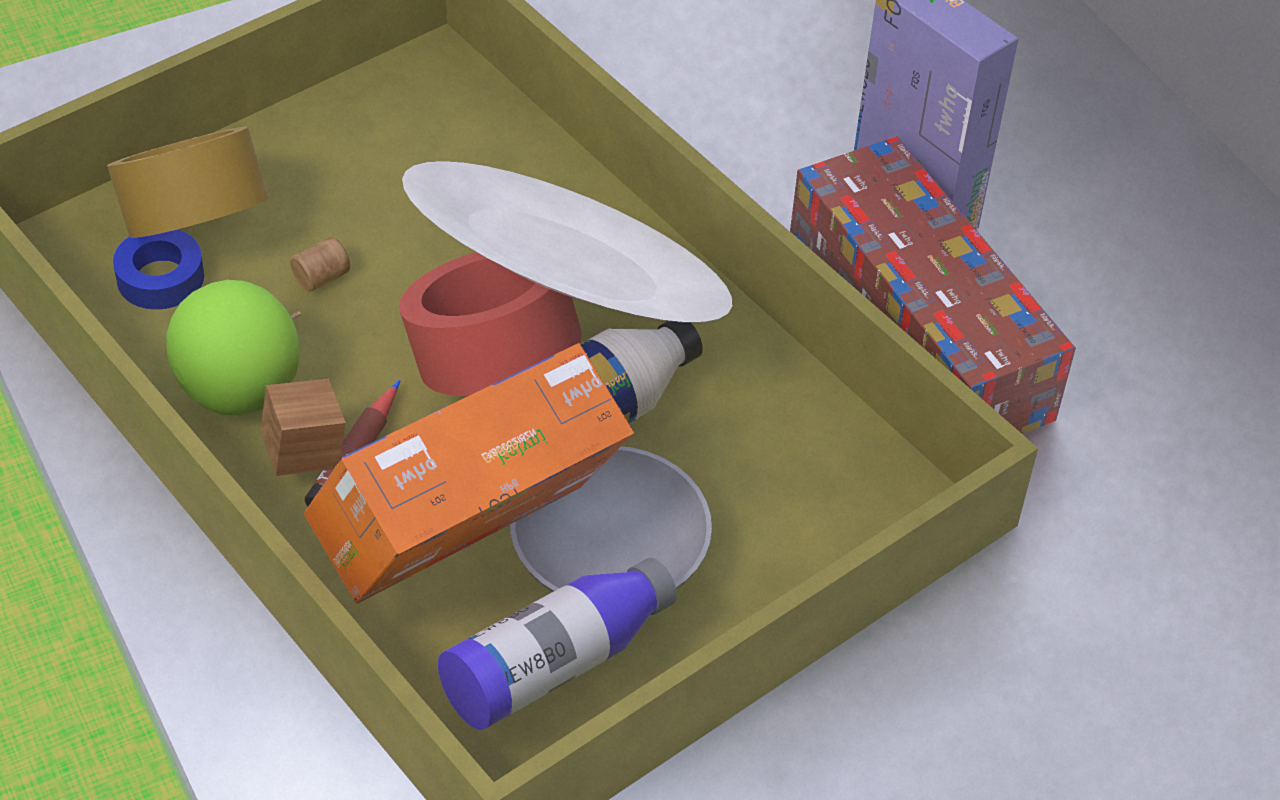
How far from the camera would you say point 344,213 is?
5.126ft

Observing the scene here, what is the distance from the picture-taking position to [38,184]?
5.032 ft

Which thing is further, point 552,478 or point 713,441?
point 713,441

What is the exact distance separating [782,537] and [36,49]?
1705mm

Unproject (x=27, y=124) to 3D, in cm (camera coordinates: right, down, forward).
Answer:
(-40.1, -18.0, 150.3)

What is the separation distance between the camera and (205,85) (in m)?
1.576

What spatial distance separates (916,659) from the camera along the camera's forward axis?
1344 mm

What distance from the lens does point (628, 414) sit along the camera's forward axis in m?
1.415

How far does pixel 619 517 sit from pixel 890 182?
0.298 metres

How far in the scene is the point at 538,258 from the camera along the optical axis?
139.1 centimetres

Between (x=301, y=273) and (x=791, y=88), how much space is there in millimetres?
397

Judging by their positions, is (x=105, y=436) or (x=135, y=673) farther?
(x=105, y=436)

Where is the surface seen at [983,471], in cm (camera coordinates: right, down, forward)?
(20.1, 4.2, 134.1)

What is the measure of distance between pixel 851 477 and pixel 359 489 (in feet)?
1.142

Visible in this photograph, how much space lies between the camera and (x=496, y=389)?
1.272 metres

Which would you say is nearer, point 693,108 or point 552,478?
point 552,478

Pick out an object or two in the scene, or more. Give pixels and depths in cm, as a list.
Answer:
- box [938,91]: 148.1 cm
- bowl [618,523]: 139.2 cm

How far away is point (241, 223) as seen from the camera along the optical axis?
1.552m
